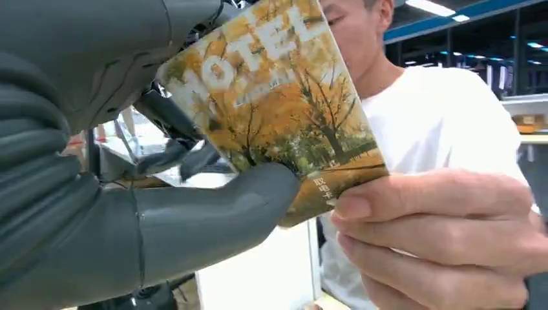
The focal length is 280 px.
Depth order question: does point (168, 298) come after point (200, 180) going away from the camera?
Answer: yes
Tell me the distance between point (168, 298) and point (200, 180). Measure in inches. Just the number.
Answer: 9.2
